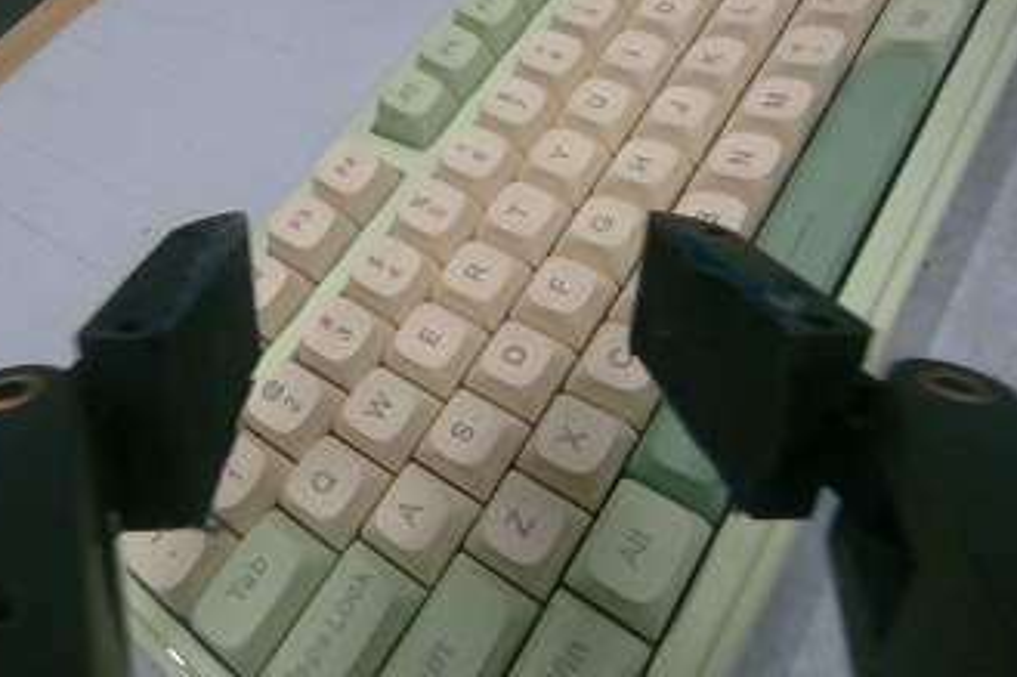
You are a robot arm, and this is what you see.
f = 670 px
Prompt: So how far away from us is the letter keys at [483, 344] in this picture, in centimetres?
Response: Approximately 15 cm

